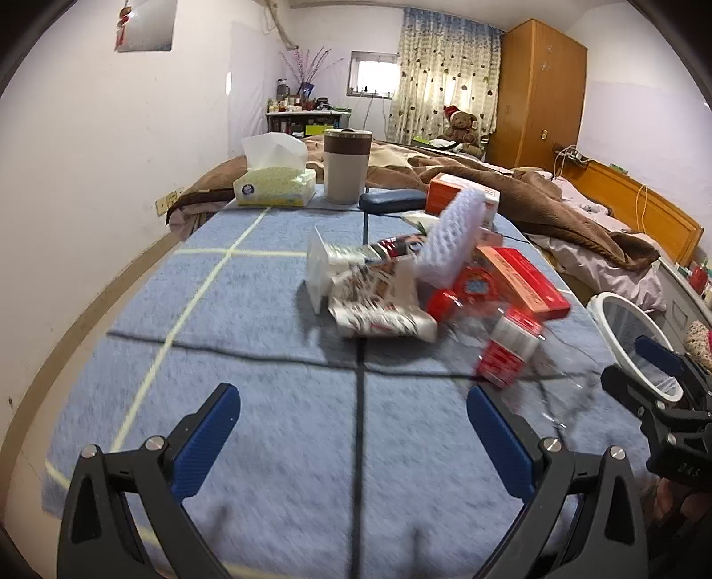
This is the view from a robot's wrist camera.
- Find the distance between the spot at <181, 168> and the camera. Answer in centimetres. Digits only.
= 121.0
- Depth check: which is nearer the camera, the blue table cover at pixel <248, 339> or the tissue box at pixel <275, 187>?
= blue table cover
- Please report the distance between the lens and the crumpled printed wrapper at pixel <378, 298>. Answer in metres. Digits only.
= 0.233
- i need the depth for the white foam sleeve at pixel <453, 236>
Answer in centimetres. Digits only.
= 21.9
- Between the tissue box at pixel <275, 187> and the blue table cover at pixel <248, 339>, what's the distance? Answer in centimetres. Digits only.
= 31.2
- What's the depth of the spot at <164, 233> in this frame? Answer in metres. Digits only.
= 1.239
